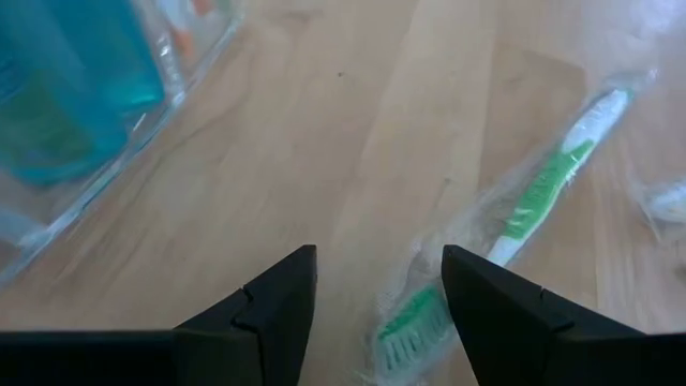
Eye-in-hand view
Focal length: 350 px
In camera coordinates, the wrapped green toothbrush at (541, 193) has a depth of 12 centimeters.
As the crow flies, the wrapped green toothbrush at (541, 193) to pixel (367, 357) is 8 centimeters.
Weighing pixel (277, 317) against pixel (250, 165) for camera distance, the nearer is pixel (277, 317).
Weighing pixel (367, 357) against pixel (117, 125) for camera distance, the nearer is pixel (367, 357).
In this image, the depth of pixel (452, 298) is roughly 10 centimeters.
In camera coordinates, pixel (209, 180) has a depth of 12 centimeters.
